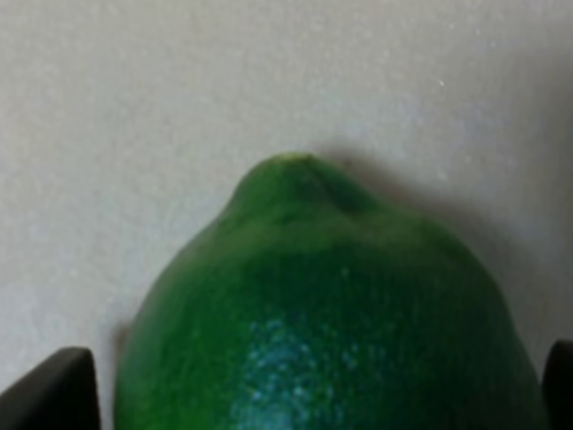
* **the lime located at (331, 346) → point (258, 385) length:** 0.008 m.
* **sensor-to-point (556, 170) distance:** 0.118 m.
